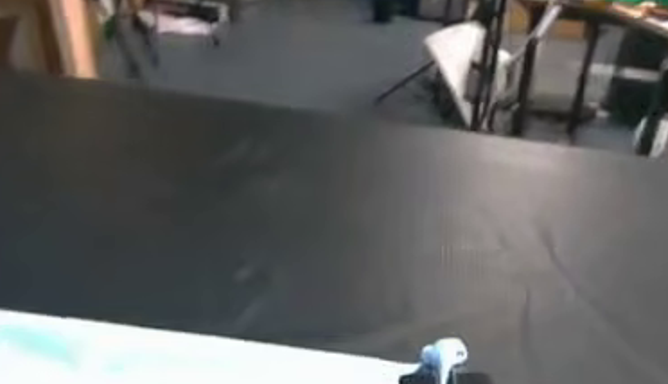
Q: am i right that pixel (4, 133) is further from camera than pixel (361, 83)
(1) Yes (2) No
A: 2
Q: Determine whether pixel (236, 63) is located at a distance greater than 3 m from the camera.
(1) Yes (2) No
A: 1
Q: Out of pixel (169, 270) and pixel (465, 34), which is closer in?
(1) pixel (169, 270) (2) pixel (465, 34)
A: 1
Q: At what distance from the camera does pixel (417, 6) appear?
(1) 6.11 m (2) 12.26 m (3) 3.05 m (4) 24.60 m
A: 1
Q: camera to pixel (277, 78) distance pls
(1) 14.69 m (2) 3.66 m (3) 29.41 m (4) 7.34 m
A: 2
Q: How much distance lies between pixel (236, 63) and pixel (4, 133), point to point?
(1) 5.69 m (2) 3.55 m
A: 2
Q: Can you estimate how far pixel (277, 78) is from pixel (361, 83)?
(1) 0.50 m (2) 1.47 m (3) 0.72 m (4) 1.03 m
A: 1
